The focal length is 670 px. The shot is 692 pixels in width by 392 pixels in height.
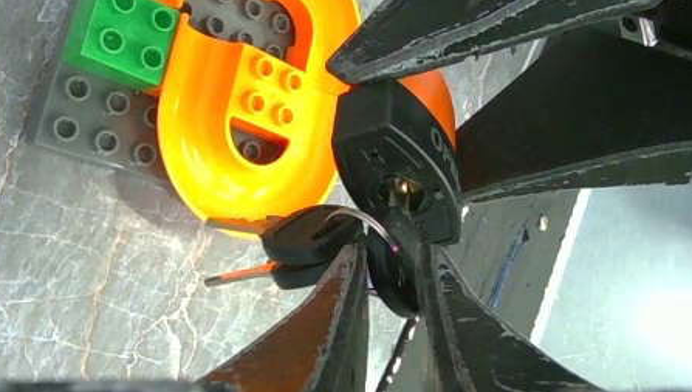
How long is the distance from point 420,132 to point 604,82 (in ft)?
0.209

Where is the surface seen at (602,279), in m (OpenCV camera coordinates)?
(0.218, 0.071, 0.554)

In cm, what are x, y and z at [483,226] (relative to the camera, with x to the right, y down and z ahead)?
(9.3, 2.0, 44.3)

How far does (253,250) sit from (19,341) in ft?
0.344

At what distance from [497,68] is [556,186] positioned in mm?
302

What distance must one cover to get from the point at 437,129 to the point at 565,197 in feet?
1.255

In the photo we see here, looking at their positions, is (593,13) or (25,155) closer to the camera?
(593,13)

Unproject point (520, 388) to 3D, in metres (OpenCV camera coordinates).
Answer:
(0.019, 0.021, 0.073)

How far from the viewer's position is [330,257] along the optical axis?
0.166 m

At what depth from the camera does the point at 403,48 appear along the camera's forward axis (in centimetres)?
14.8

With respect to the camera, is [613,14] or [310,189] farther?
[310,189]

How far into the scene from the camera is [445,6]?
0.149 metres

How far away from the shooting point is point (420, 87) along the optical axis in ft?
0.521

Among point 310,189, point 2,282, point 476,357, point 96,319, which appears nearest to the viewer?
point 476,357

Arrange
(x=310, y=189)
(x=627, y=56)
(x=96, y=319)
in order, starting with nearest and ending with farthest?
(x=627, y=56) < (x=96, y=319) < (x=310, y=189)

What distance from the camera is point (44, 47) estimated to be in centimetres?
26.1

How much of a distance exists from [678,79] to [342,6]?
19.0cm

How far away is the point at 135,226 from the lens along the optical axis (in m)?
0.285

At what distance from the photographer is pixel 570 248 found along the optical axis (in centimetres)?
51.7

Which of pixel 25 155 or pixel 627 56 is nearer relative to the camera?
pixel 627 56

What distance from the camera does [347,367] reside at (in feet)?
0.300

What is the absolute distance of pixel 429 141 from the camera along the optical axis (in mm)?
153

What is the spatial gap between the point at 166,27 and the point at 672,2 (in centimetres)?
18.1
